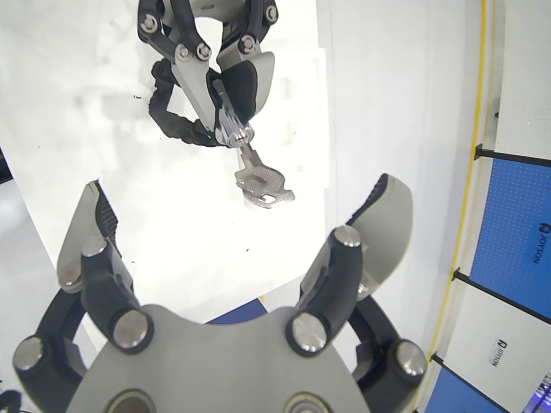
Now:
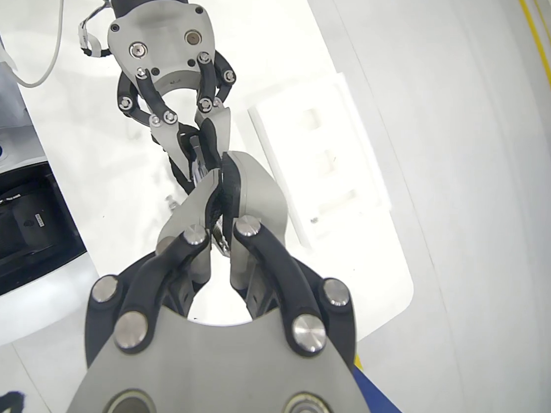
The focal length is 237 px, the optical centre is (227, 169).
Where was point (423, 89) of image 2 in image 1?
[377, 82]
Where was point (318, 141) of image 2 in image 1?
[285, 112]
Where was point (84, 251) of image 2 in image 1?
[9, 178]
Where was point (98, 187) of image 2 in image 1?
[35, 111]
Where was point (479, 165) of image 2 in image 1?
[398, 161]
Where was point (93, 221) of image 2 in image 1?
[26, 150]
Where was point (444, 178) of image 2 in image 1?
[369, 165]
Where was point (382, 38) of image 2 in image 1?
[359, 21]
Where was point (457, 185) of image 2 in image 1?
[377, 173]
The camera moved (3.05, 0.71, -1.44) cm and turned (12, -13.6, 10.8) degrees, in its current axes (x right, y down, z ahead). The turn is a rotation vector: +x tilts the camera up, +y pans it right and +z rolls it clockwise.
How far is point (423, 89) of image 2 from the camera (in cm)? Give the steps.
Match in image 1: (377, 82)
Lens distortion: too large to triangulate
Estimated depth ≈ 130.4 cm
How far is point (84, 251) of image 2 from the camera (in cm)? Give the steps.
Match in image 1: (9, 178)
Lens distortion: too large to triangulate
Estimated depth ≈ 66.0 cm
